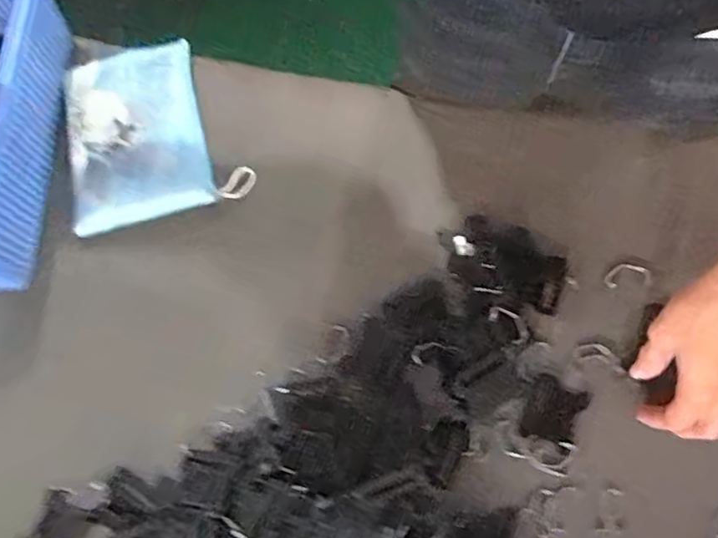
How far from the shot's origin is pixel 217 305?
54.5 centimetres

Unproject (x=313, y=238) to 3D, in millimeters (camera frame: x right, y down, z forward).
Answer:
(-37, -27, 553)

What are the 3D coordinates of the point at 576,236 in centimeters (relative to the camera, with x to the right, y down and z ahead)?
(18.5, -2.7, 50.5)

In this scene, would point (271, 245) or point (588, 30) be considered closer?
point (588, 30)

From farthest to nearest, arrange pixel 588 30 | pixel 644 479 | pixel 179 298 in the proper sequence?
pixel 179 298
pixel 644 479
pixel 588 30

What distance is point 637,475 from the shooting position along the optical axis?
43.9 centimetres

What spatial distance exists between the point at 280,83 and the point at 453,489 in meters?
0.397

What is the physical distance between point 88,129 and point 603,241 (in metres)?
0.456

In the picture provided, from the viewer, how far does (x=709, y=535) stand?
1.403 feet

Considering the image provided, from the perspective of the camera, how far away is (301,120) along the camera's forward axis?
585mm

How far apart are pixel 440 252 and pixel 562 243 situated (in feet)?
0.342

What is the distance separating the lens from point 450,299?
1.647 ft

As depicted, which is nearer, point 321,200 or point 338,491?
point 338,491

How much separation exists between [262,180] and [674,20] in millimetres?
371

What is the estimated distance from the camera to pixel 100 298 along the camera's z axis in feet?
1.803

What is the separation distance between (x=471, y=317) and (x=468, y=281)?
0.031 meters

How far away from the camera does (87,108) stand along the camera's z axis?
1.899 feet

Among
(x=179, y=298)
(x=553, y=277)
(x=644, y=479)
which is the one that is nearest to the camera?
(x=644, y=479)

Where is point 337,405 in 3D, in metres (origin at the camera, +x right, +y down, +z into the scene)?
(-0.014, 0.104, 0.484)

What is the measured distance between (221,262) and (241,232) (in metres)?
0.032

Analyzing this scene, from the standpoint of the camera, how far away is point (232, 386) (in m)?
0.515

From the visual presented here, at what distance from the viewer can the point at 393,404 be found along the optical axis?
0.476 m

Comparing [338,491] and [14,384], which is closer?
[338,491]
